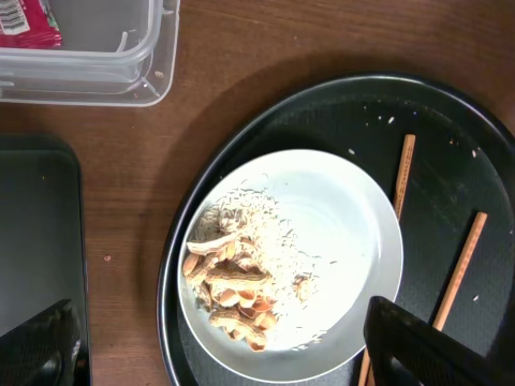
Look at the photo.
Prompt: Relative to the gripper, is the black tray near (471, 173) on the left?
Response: No.

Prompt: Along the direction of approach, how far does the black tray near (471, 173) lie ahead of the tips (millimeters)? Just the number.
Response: 225

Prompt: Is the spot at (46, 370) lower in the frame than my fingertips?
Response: Yes.

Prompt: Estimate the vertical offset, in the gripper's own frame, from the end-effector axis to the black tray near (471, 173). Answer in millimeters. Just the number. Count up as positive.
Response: -51

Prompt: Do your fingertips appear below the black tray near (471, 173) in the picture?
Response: Yes.

